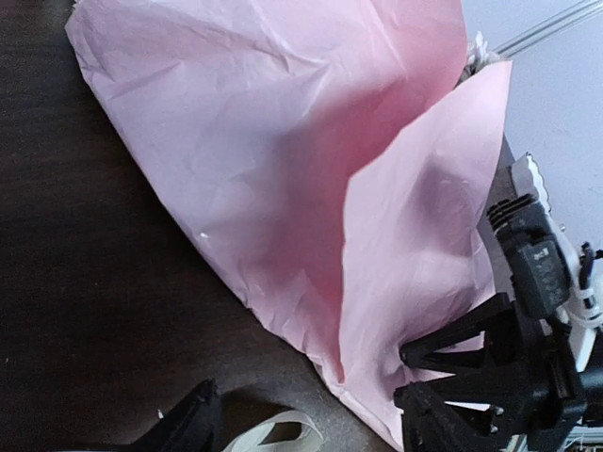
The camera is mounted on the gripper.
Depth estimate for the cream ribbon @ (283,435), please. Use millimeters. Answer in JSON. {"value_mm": 143}
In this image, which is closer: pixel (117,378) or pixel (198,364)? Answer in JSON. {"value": "pixel (117,378)"}
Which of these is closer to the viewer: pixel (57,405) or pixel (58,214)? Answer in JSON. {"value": "pixel (57,405)"}
